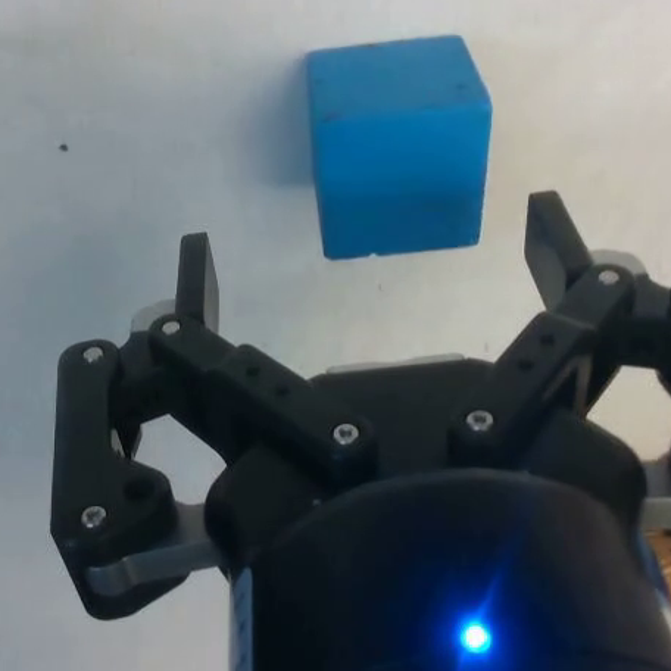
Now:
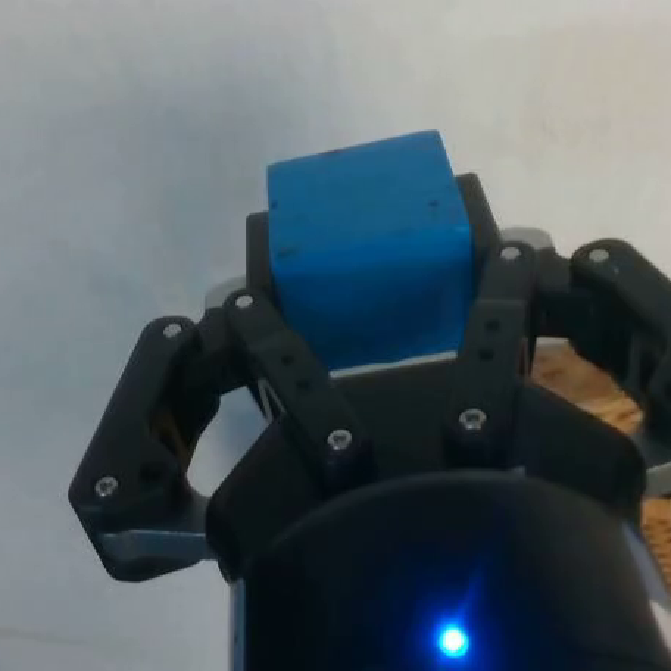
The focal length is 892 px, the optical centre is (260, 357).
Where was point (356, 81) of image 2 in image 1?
hidden
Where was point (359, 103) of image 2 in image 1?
hidden
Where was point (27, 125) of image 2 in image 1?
[109, 233]
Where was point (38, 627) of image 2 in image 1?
out of view
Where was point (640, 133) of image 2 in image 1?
out of view
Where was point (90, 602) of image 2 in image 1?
out of view
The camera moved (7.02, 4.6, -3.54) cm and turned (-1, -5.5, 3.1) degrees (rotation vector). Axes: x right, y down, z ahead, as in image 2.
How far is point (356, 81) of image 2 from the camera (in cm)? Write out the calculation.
Match in image 1: hidden, so can't triangulate
Estimated depth: about 35.8 cm
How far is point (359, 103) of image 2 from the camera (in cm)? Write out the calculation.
Match in image 1: hidden, so can't triangulate
Estimated depth: about 36.4 cm
